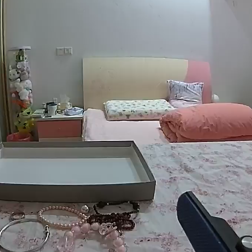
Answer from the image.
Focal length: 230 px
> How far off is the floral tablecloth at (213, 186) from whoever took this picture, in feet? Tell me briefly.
Depth: 1.3 ft.
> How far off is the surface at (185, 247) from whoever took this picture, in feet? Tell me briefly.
Depth: 0.8 ft.
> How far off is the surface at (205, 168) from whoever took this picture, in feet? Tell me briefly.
Depth: 1.6 ft.
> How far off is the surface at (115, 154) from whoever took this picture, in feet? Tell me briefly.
Depth: 1.7 ft.
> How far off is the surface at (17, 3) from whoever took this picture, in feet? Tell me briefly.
Depth: 6.8 ft.
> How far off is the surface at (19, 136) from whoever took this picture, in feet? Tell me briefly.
Depth: 6.9 ft.
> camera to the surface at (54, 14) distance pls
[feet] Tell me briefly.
Depth: 7.2 ft.
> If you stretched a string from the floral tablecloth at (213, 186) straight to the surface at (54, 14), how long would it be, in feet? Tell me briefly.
approx 7.9 ft
